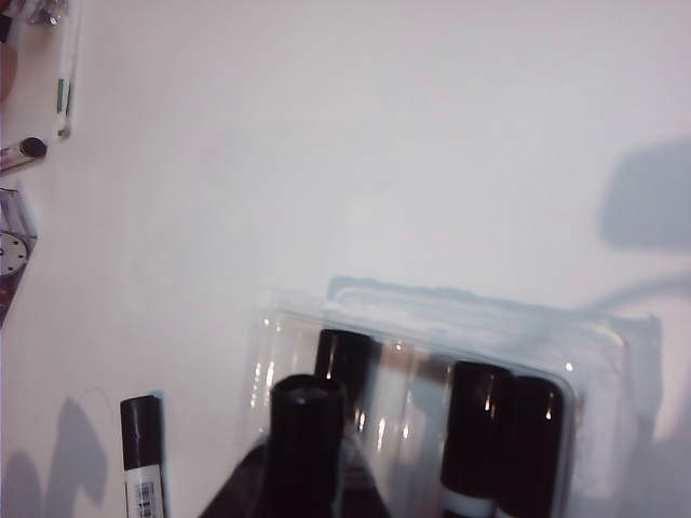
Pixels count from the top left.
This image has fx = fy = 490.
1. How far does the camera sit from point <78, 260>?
12.4 inches.
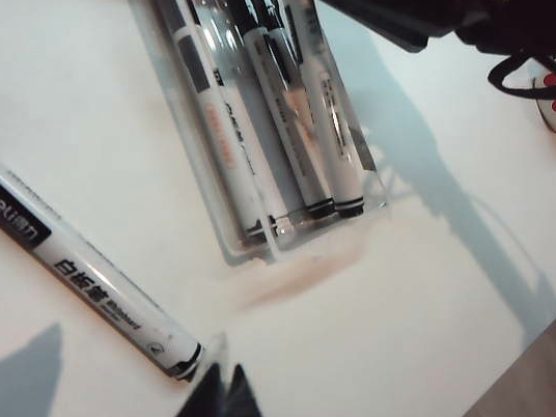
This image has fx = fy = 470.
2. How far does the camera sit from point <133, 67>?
8.7 inches.
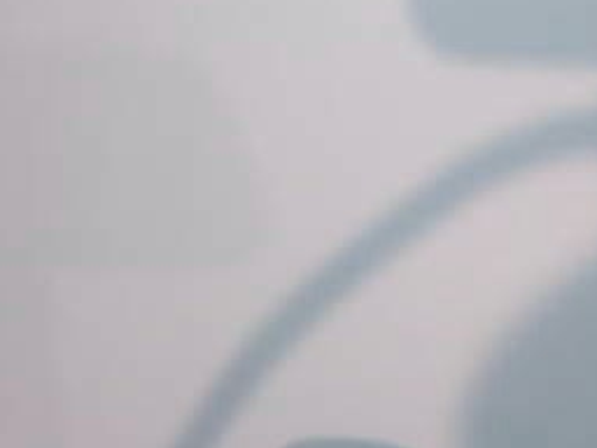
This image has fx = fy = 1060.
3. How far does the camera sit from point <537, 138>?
3.3 inches.
